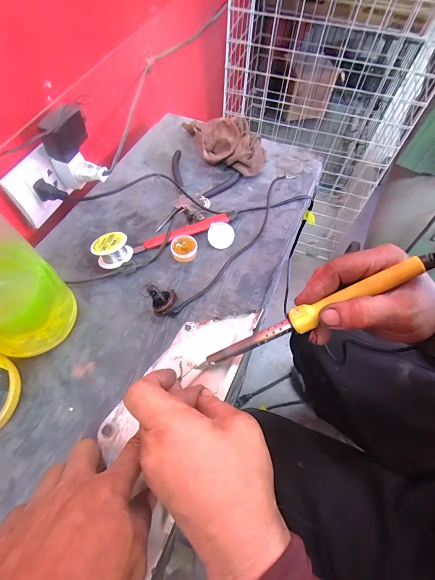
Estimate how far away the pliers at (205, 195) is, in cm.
42.5
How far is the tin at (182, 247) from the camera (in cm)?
37.4
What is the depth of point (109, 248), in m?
0.346
